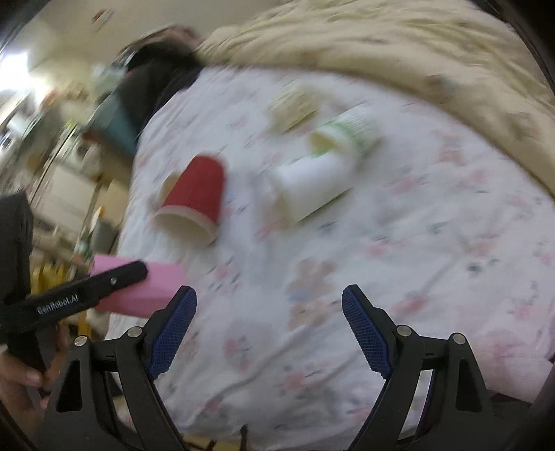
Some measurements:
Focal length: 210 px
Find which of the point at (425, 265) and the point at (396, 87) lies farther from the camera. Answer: the point at (396, 87)
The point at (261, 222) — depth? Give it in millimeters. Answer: approximately 279 millimetres
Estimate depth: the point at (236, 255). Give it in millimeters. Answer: approximately 275 millimetres
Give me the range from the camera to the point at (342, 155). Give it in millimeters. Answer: approximately 213 millimetres
